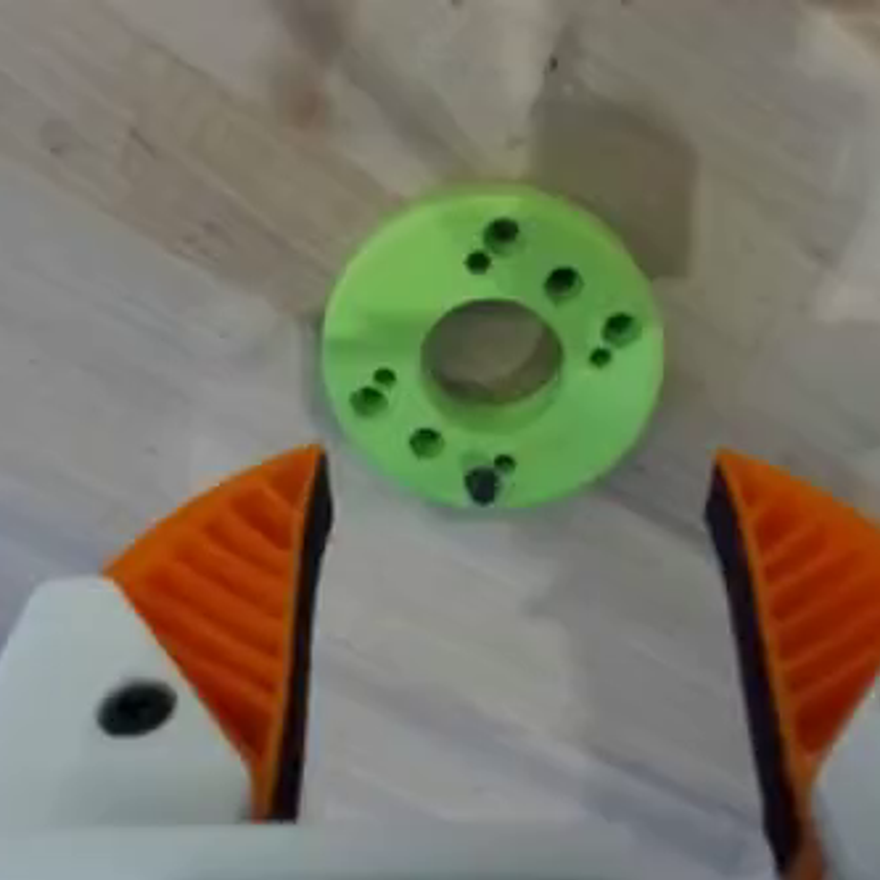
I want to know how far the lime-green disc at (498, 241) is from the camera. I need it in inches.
Approximately 9.3in.
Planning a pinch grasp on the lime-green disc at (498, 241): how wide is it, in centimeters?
Probably around 8.4cm.
